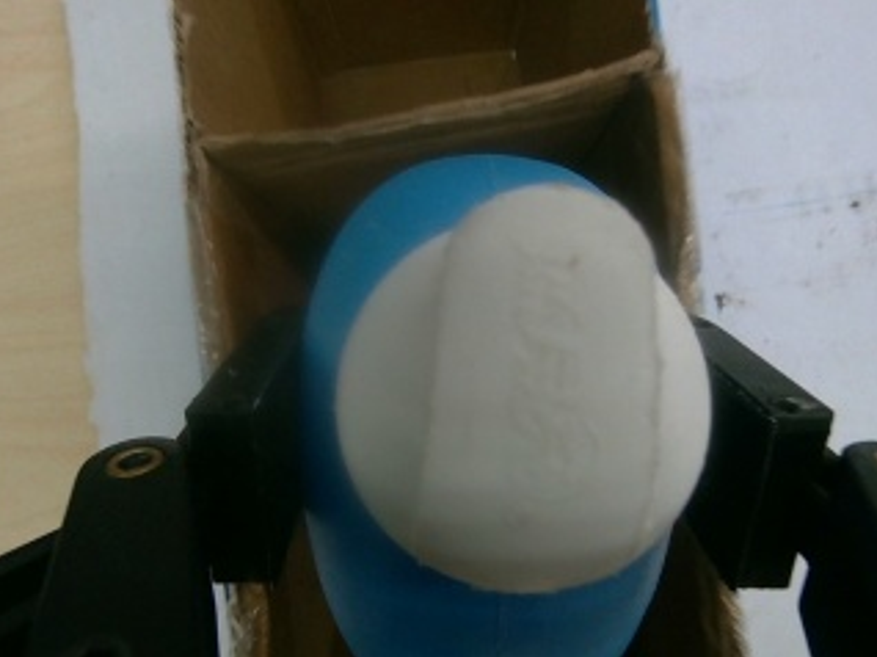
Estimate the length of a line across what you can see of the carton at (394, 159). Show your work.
Physical size ≈ 9.8 cm
Endpoints: (192, 179), (678, 131)
Size in the image = √((678 - 192)² + (179 - 131)²) = 488 px
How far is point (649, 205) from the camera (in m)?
0.12
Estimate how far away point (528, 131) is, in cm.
13.1
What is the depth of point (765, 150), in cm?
27.7
